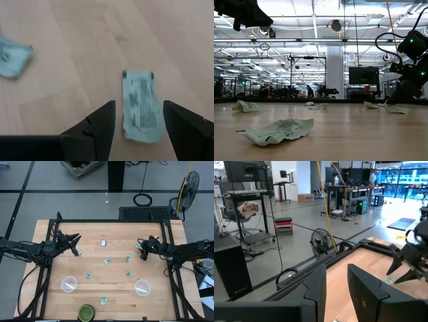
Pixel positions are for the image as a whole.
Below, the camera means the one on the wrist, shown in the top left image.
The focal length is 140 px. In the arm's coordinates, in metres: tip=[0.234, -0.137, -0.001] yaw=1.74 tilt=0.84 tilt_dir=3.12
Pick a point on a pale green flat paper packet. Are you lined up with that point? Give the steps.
Pale green flat paper packet: at (142, 106)
Where the gripper would land if lowered vertically: (135, 109)
Gap right in the picture: about 0.006 m
Gap up in the picture: about 0.003 m
Picture right, in the arm's axes = (cos(yaw), sin(yaw)) = (cos(1.74), sin(1.74)) = (-0.168, 0.986)
Picture up, in the arm's axes = (-sin(yaw), cos(yaw)) = (-0.986, -0.168)
Move = gap right * picture right + gap up * picture up = 0.006 * (-0.168, 0.986) + 0.003 * (-0.986, -0.168) = (-0.004, 0.005) m
Goal = tip + move = (0.234, -0.137) + (-0.004, 0.005) = (0.230, -0.132) m
Length of the move = sqrt((-0.004)^2 + 0.005^2) = 0.006 m
Lined up (within 0.02 m)? 0.006 < 0.02, so yes
